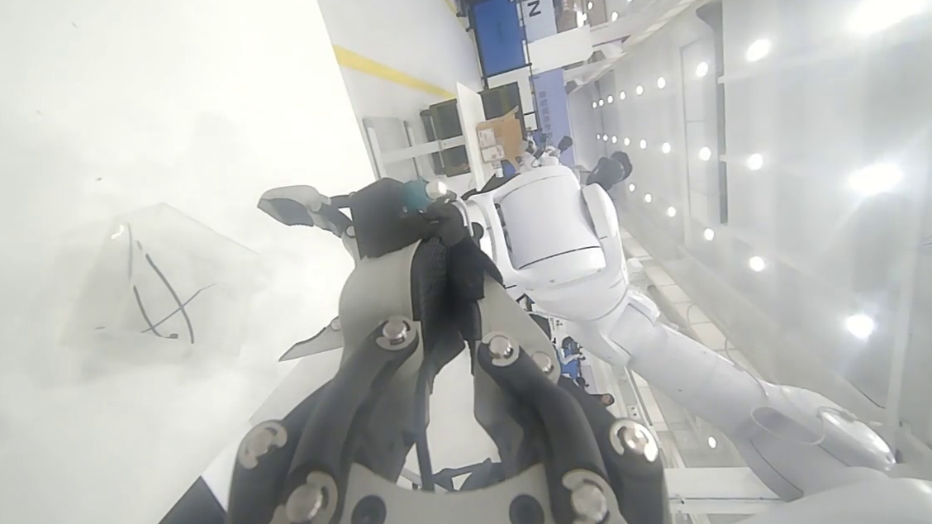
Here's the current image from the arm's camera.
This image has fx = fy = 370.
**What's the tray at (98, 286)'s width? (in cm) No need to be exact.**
about 13 centimeters

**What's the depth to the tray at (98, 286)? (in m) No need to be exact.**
about 0.25 meters

